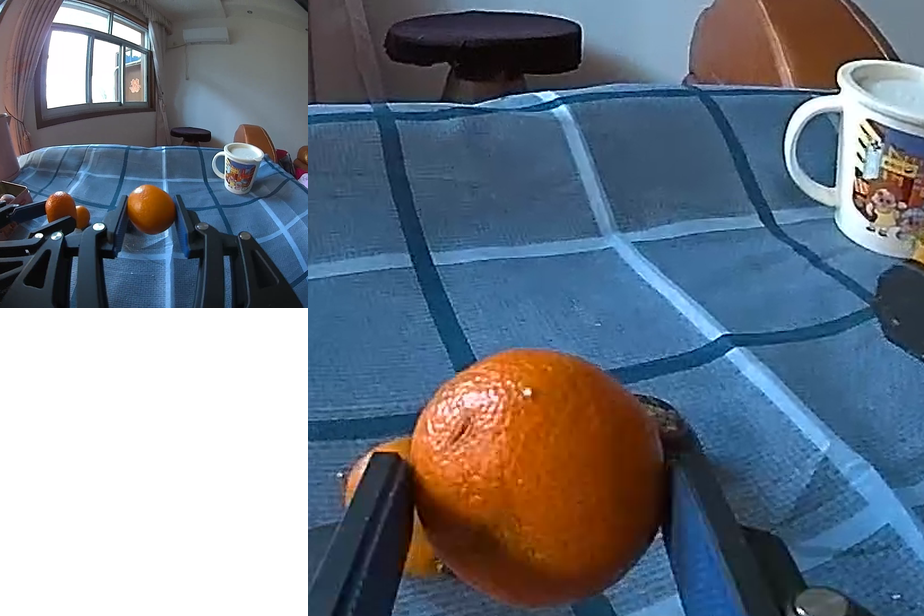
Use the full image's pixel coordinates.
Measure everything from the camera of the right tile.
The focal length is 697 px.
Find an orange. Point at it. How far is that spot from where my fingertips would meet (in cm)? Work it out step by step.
Where the fingertips would meet: at (530, 472), depth: about 13.1 cm
Orange: at (540, 476), depth: about 10.6 cm
Forward = object depth - fingertip depth = 10.6 - 13.1 = -2.5 cm
Right of the fingertips: about 0.2 cm
Down from the fingertips: about -0.6 cm
Straight-line distance = sqrt(forward^2 + right^2 + down^2) = sqrt((-2.5)^2 + 0.2^2 + (-0.6)^2) = 2.6 cm
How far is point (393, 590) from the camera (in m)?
0.098
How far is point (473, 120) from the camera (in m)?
0.389
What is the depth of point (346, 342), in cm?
27.9
